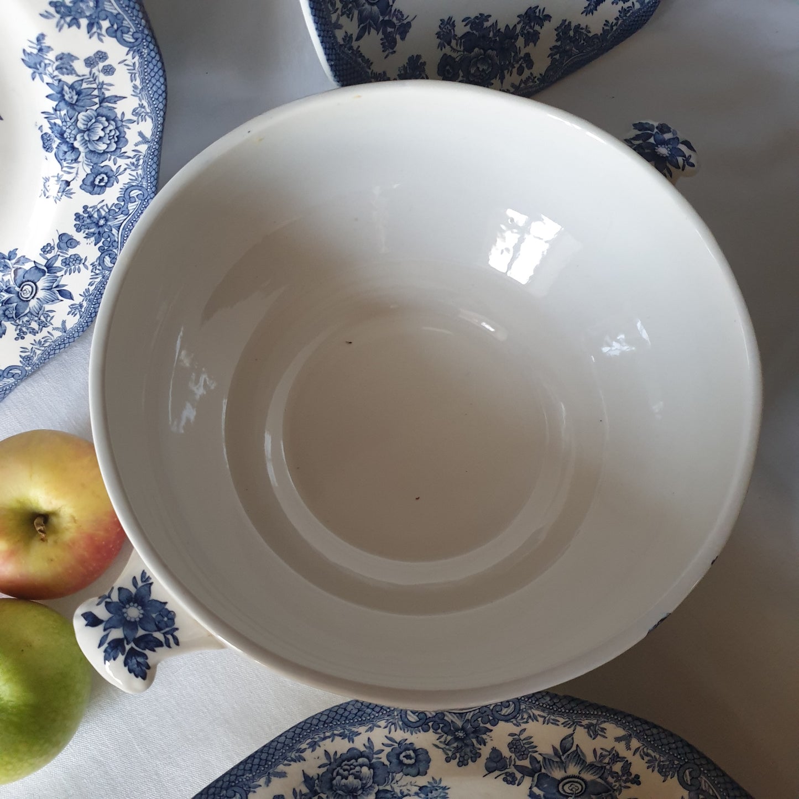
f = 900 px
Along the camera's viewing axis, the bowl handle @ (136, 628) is 29 cm out.
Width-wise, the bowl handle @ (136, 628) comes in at 4 cm.
